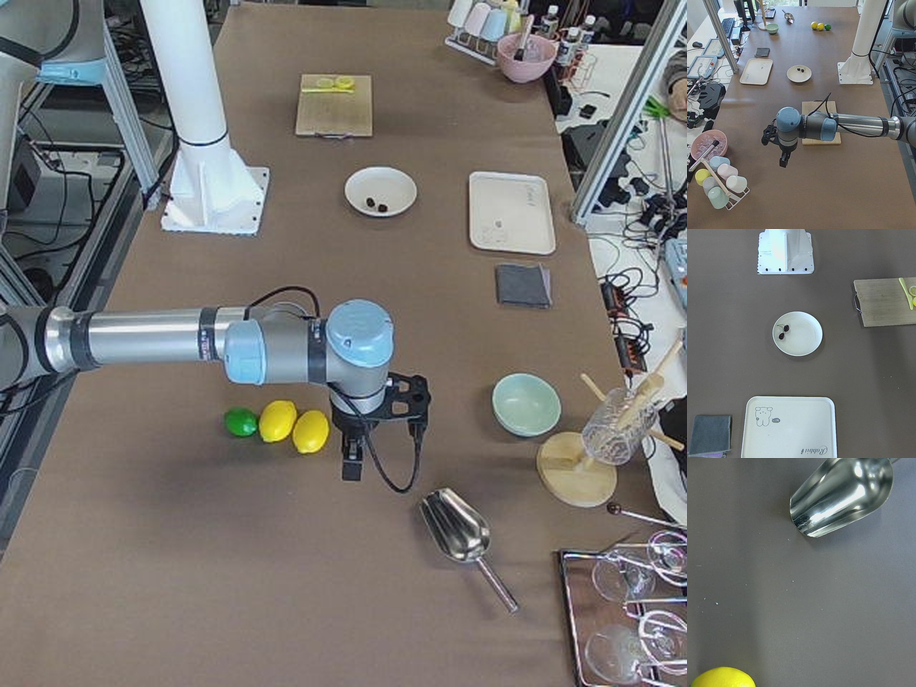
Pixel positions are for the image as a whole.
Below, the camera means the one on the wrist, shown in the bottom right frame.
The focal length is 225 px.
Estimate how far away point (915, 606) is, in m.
0.347
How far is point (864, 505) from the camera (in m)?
0.316
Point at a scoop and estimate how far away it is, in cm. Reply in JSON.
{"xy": [841, 494], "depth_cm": 31.5}
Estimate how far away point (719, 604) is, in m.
0.339
